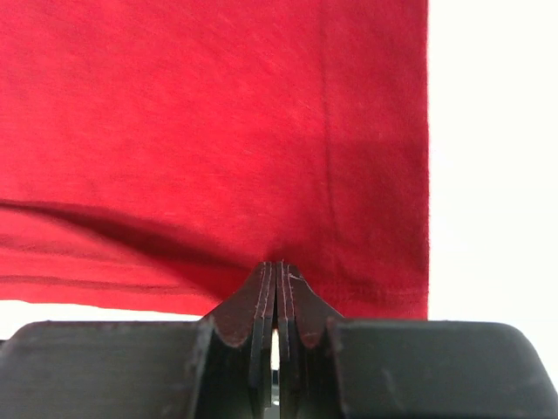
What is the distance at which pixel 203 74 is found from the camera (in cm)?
11.8

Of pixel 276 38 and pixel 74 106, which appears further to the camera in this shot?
pixel 74 106

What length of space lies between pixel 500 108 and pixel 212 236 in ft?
0.38

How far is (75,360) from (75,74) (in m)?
0.13

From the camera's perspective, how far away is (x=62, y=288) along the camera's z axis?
18.3 centimetres

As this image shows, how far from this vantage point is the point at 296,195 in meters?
0.13

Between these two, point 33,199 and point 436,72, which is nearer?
point 436,72

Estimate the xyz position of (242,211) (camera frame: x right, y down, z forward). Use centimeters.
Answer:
(-1.4, 0.1, 14.0)

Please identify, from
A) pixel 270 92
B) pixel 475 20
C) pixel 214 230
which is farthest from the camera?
pixel 214 230

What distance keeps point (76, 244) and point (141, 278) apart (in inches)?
1.39

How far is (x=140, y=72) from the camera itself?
0.12 meters

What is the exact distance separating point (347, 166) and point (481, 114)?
1.76 inches

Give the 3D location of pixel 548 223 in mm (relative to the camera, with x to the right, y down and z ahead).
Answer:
(97, 5, 121)

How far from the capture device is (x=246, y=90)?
117 millimetres

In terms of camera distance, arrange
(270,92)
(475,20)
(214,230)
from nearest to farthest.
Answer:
(475,20) < (270,92) < (214,230)

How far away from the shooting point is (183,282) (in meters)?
0.16

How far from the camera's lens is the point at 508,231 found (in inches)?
4.95

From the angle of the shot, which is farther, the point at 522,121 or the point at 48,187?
the point at 48,187

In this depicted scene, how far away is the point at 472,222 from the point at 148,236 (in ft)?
0.44

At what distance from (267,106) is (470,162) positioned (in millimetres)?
72

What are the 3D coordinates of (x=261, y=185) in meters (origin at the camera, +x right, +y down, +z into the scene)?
(-0.006, -0.009, 0.133)

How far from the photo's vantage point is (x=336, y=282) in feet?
0.47

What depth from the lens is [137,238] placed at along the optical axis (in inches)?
6.19
